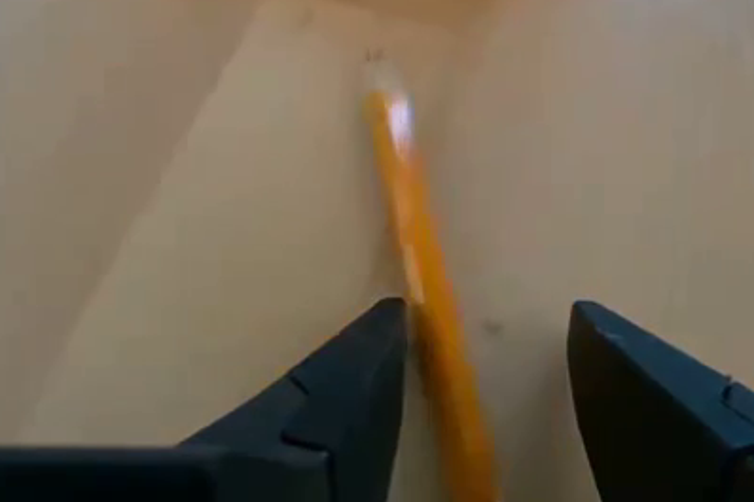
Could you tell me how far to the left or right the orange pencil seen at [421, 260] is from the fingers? 0.013 m left
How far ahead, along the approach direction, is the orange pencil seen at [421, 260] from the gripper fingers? 0.005 m
